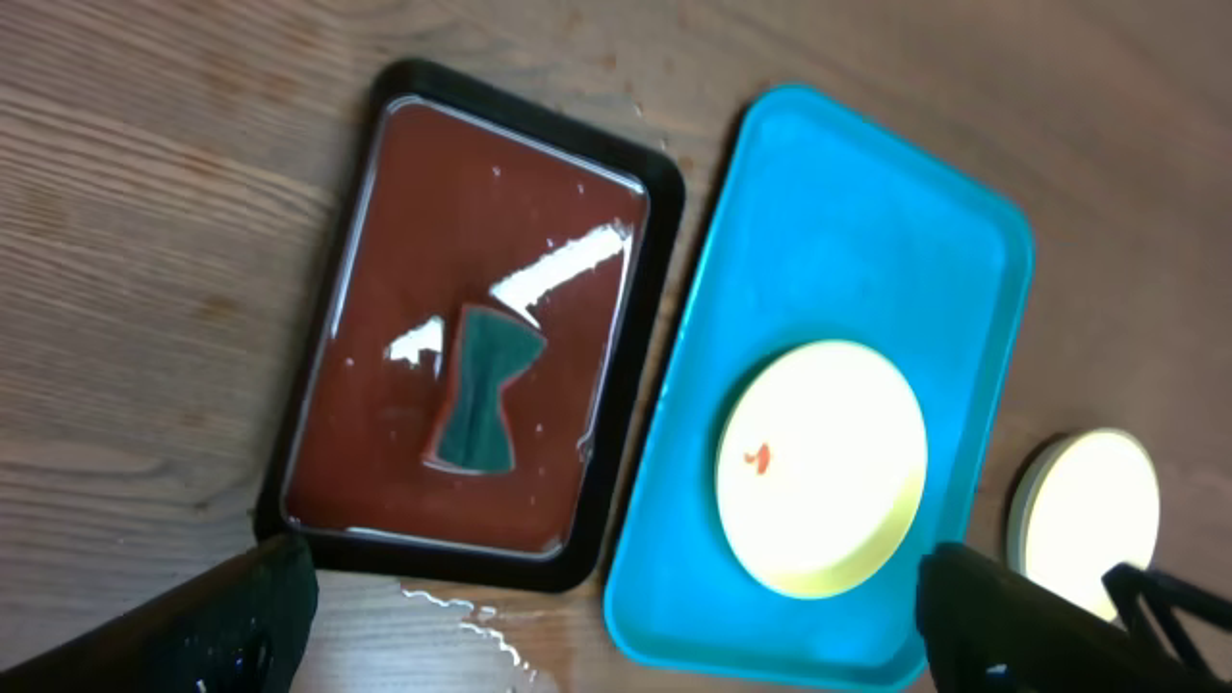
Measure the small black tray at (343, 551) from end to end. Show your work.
Actual size ≈ 28.6 cm
Endpoints: (415, 573), (544, 108)
Size in the image = √((544 − 415)² + (573 − 108)²) = 483 px
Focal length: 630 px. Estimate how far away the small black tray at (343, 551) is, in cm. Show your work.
Depth = focal length × actual size / size in the image = 630 × 28.6 / 483 = 37.3 cm
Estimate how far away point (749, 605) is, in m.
0.459
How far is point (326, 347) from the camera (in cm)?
34.6
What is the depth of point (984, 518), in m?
0.544
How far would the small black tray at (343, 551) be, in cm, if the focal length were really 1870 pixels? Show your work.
Depth = focal length × actual size / size in the image = 1870 × 28.6 / 483 = 110.7 cm
